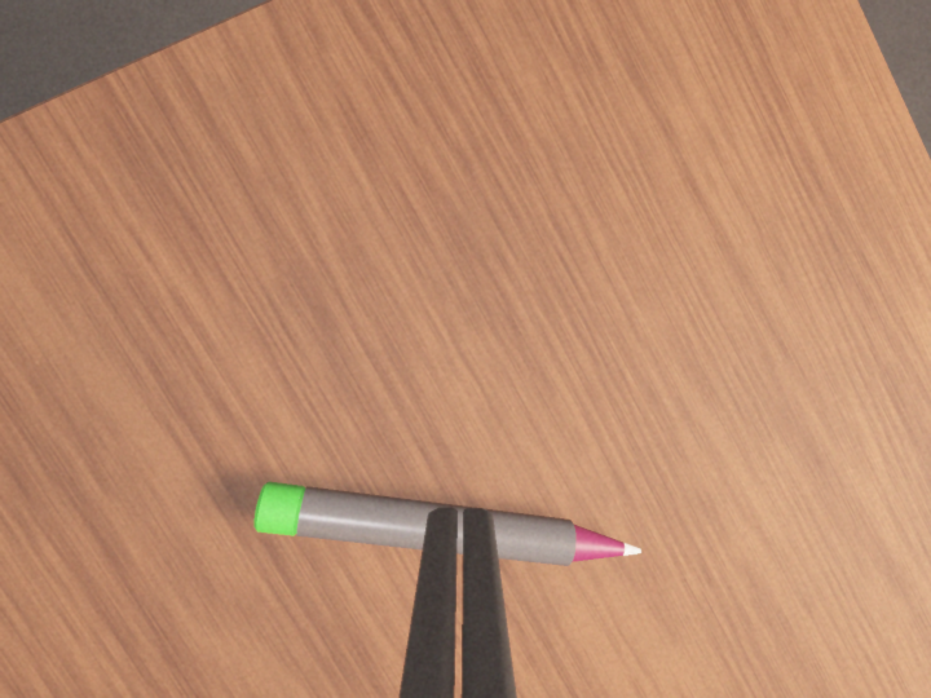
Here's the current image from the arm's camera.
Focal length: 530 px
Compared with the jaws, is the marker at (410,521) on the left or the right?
It's left for the marker at (410,521).

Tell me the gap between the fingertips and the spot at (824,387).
About 15.7cm.

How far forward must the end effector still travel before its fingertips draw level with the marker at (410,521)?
Still 2.9cm.

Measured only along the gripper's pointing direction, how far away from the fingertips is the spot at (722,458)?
That'd be 6.2cm.

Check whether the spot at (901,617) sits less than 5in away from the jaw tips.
no

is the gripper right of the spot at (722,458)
no

